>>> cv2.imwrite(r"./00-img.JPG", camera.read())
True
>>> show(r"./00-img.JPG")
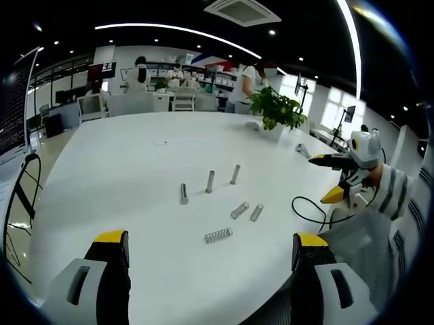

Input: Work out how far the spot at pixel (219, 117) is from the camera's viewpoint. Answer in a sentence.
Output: Looking through the camera, the spot at pixel (219, 117) is about 114.5 centimetres away.
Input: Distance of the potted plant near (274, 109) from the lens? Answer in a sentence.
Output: Looking through the camera, the potted plant near (274, 109) is about 72.9 centimetres away.
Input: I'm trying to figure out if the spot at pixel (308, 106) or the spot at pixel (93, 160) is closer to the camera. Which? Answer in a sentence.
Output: Between the spot at pixel (93, 160) and the spot at pixel (308, 106), the nearer to the camera turns out to be the spot at pixel (93, 160).
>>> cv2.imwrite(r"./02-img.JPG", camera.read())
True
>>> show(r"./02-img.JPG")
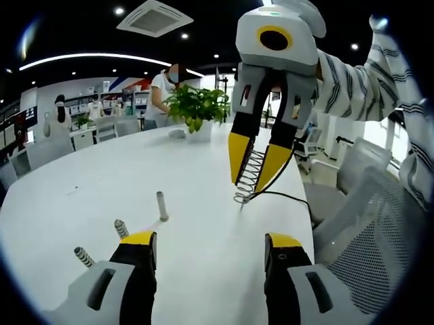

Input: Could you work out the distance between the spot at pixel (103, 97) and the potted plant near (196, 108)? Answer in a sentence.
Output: The actual distance between the spot at pixel (103, 97) and the potted plant near (196, 108) is close to 568.9 centimetres.
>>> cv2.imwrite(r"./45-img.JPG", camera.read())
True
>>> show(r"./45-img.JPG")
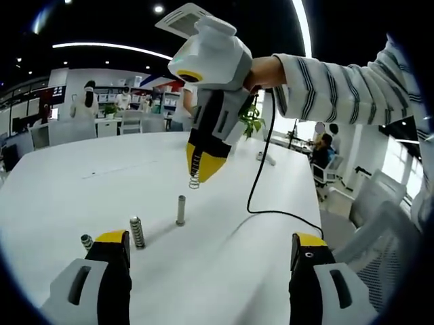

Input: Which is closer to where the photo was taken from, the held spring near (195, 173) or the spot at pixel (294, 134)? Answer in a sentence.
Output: Of the held spring near (195, 173) and the spot at pixel (294, 134), the lower depth value goes to the held spring near (195, 173).
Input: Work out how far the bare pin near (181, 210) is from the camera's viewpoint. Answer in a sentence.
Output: The bare pin near (181, 210) appears at a camera distance of 22.8 centimetres.
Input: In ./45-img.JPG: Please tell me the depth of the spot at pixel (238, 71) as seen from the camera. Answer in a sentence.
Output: From where the picture was taken, the spot at pixel (238, 71) is about 11.8 centimetres away.
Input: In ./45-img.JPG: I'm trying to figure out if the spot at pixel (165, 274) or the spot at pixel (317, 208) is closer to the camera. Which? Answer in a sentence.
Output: Measured from the camera, the closer of the spot at pixel (165, 274) and the spot at pixel (317, 208) is the spot at pixel (165, 274).
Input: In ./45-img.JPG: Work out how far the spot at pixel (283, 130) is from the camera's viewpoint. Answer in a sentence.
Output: Seen from the camera, the spot at pixel (283, 130) lies at a depth of 485.2 centimetres.
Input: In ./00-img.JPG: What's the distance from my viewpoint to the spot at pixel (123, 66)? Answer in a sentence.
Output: The photo places the spot at pixel (123, 66) at a depth of 342.5 centimetres.
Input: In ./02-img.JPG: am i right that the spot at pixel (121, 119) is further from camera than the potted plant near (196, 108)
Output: yes
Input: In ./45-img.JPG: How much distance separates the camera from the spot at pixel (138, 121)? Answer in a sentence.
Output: The spot at pixel (138, 121) is at a depth of 252.7 centimetres.
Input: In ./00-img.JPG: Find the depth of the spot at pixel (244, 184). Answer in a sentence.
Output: The range from the camera to the spot at pixel (244, 184) is 40.8 centimetres.
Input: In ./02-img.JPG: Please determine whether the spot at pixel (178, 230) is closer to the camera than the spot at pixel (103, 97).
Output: yes
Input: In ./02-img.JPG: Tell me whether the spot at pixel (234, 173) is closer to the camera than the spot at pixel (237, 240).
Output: yes
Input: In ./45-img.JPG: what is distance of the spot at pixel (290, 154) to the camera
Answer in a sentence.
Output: Measured from the camera, the spot at pixel (290, 154) is 124.5 centimetres away.
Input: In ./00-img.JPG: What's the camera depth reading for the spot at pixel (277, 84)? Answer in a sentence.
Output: Seen from the camera, the spot at pixel (277, 84) lies at a depth of 501.0 centimetres.
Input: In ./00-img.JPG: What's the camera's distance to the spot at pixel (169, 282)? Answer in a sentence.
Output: The distance between the lens and the spot at pixel (169, 282) is 15.8 centimetres.
